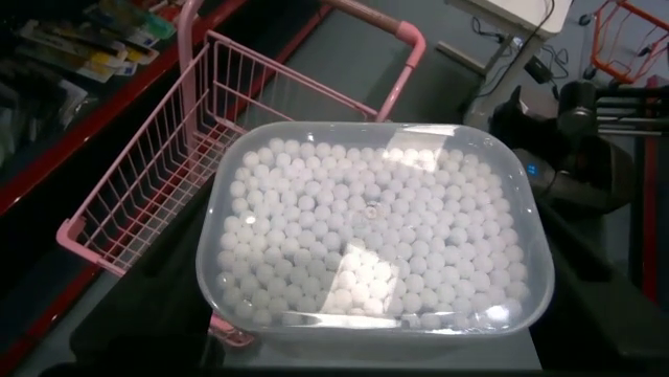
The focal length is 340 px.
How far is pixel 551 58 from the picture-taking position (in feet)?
6.714

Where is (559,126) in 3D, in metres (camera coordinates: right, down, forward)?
(0.878, -0.249, 1.297)

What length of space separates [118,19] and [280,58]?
649 mm

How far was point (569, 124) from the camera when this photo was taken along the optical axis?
1.268m

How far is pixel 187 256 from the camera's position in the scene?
3.24 inches

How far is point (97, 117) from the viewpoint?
85.1 centimetres

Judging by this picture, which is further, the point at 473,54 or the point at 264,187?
the point at 473,54

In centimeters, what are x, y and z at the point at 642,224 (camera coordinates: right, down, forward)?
(146.3, 15.4, 158.8)

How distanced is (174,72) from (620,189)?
175.1 cm

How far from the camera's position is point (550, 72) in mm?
1938

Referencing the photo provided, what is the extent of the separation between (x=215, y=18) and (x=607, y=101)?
4.790ft

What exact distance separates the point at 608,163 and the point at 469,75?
0.790 meters

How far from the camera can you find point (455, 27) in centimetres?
205.5

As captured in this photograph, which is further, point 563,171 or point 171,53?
point 563,171

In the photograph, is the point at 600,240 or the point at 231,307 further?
the point at 600,240

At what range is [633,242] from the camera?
158.2cm

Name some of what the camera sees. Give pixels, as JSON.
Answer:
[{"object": "box", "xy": [372, 236]}]

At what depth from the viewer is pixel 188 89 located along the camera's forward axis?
687 millimetres
